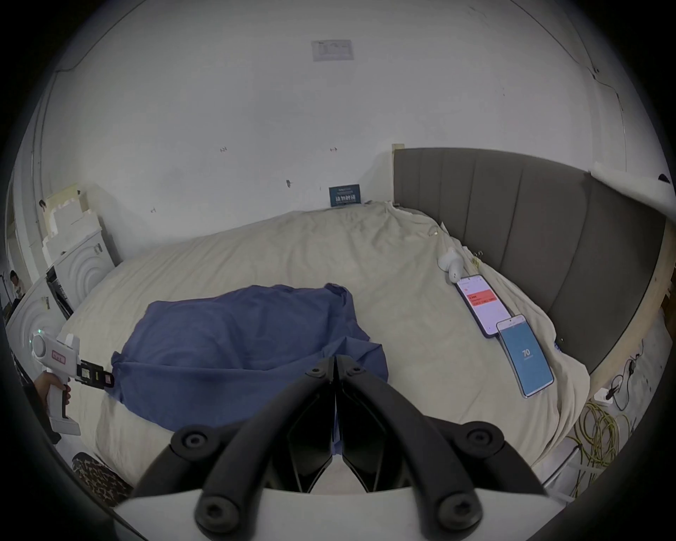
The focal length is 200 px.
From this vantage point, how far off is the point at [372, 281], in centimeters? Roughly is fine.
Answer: 45 centimeters
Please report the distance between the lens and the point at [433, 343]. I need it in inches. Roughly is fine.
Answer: 12 inches
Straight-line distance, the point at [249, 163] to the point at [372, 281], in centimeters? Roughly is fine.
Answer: 96 centimeters
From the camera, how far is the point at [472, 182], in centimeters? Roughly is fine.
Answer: 41 centimeters
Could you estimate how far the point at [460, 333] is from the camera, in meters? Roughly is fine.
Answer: 0.30 meters
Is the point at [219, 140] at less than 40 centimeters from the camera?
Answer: nope
